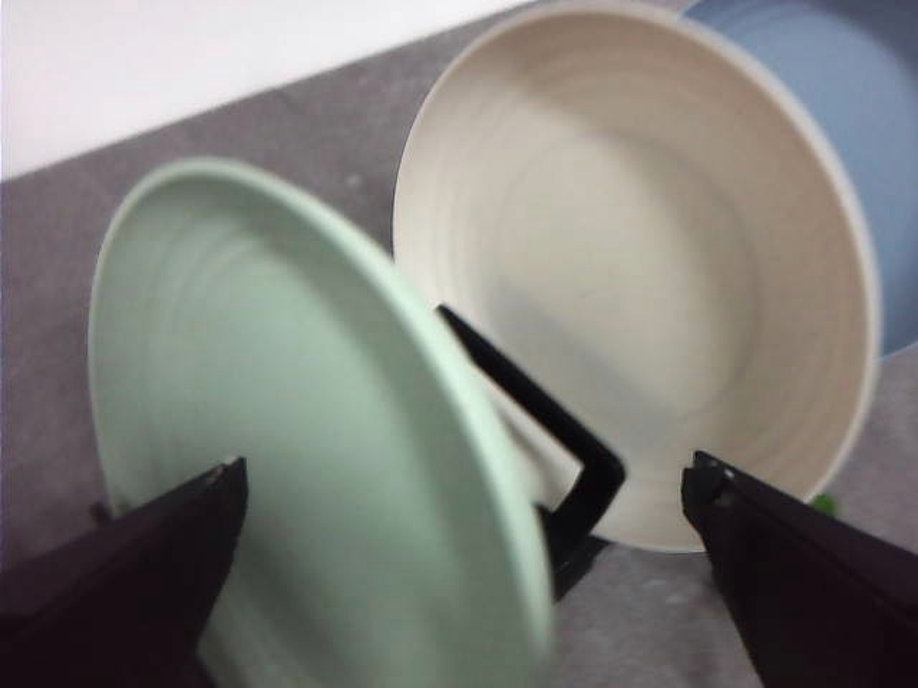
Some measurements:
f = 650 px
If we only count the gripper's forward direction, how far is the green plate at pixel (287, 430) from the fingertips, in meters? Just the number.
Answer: 0.070
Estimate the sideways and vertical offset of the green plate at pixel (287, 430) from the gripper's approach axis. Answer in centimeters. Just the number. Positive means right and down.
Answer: (-5.8, 2.7)
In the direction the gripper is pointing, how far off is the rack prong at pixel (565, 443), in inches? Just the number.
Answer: 4.8
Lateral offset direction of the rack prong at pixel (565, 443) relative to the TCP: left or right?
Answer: right
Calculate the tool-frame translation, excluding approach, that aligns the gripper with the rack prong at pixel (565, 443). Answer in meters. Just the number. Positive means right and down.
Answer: (0.040, 0.061)
